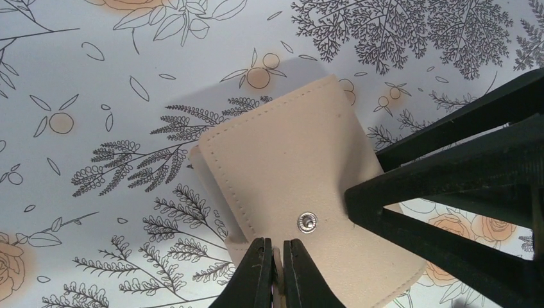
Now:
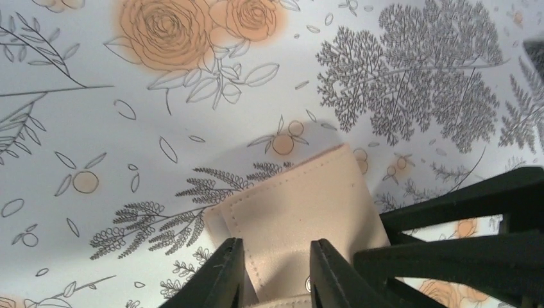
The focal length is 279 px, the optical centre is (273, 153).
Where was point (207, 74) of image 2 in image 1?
[172, 10]
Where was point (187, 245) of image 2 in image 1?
[166, 182]
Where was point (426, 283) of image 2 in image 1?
[433, 221]
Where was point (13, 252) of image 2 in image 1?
[2, 190]
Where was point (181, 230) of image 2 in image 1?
[158, 167]
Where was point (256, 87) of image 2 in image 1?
[225, 21]
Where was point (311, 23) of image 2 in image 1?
out of view
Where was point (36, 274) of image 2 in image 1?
[25, 210]
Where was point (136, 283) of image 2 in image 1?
[119, 219]
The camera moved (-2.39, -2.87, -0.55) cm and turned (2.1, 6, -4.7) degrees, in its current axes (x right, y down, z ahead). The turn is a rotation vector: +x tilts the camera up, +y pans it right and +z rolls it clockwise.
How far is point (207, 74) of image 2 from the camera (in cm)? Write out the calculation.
Match in image 1: (172, 10)
Lens distortion: small
Without the rotation = (172, 10) rotated by (-2.1, -6, 4.7) degrees = (152, 8)
Disparity in y = 8 − 74 = -66 px
Pixels from centre = 8 − 153 = -145 px
Depth = (focal length × move down − pixels from centre × move ahead) / disparity = (279 × (-2.87) − (-145) × (-0.55)) / (-66) = (-800.73 − 79.75) / (-66) = -880.48 / (-66) = 13.3 cm
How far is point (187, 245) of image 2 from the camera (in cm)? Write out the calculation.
Match in image 1: (166, 182)
Lens distortion: small
Without the rotation = (166, 182) rotated by (-2.1, -6, 4.7) degrees = (128, 183)
Disparity in y = 183 − 245 = -62 px
Pixels from centre = 183 − 153 = 30 px
Depth = (focal length × move down − pixels from centre × move ahead) / disparity = (279 × (-2.87) − 30 × (-0.55)) / (-62) = (-800.73 − (-16.5)) / (-62) = -784.23 / (-62) = 12.6 cm
